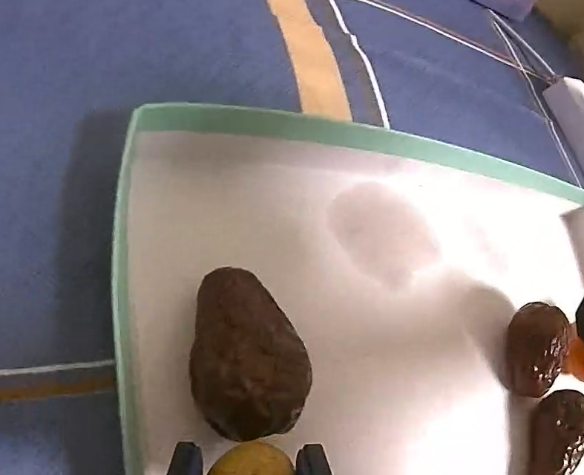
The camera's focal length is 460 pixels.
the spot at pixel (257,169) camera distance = 19 cm.
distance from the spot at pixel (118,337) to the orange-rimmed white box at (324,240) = Not visible.
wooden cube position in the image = No wooden cube visible.
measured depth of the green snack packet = Green snack packet not found.
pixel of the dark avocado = (248,366)
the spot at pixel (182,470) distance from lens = 9 cm.
